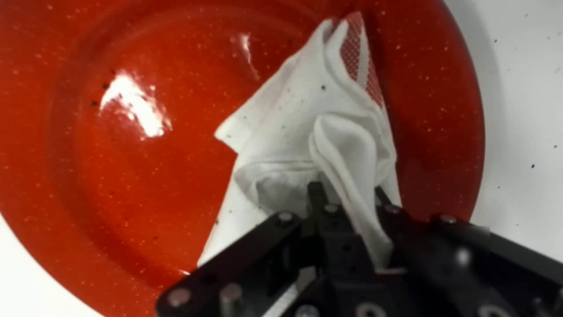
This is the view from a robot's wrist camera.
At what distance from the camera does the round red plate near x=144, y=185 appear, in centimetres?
19.6 cm
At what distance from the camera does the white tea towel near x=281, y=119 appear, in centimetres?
15.0 cm
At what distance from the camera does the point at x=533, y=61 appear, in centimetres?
15.0 cm
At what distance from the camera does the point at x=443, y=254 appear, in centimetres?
9.6 cm
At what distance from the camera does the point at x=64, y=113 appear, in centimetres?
17.5 cm
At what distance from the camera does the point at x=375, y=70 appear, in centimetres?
15.2 cm
